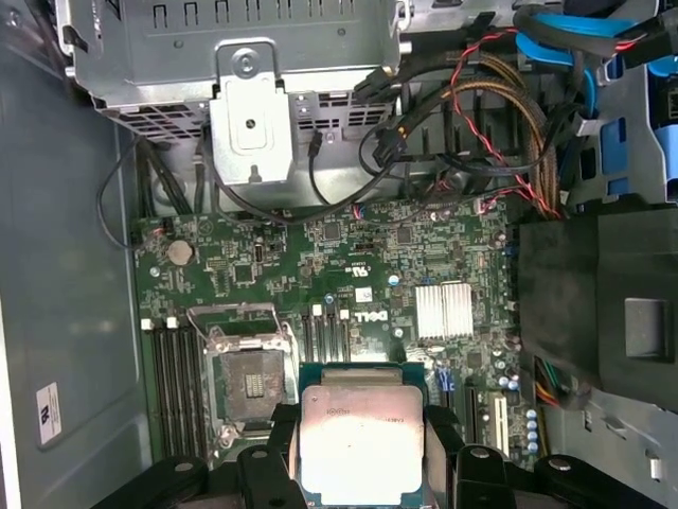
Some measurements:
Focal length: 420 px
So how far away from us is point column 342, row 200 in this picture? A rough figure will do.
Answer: 33 centimeters
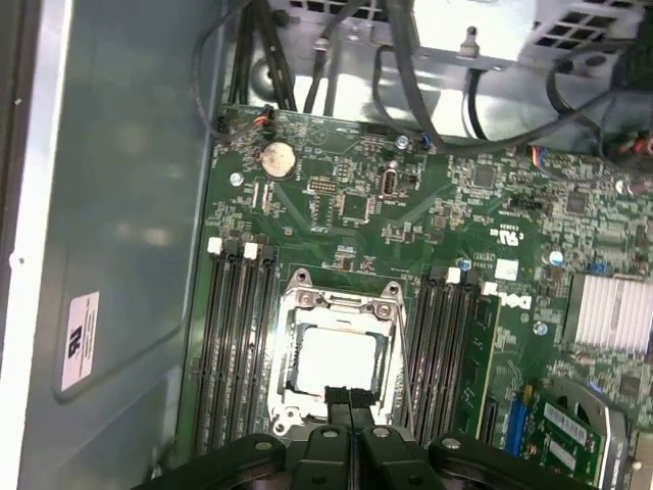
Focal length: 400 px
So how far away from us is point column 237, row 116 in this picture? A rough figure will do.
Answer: 24 centimeters
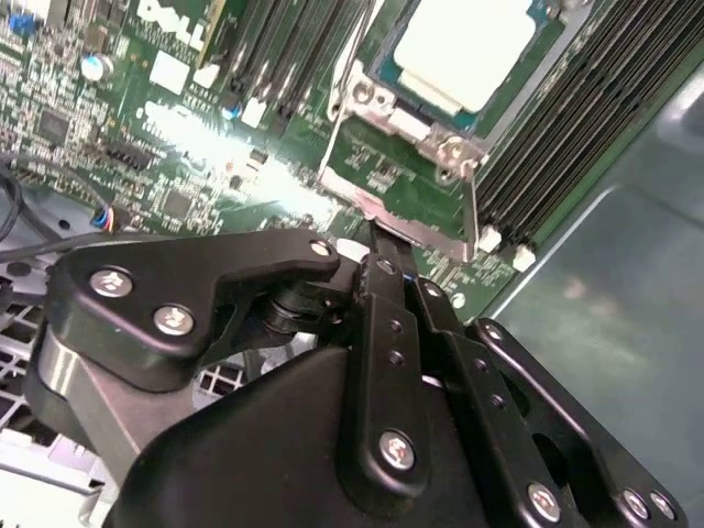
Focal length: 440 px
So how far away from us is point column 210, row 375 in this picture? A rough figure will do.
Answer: 24 centimeters
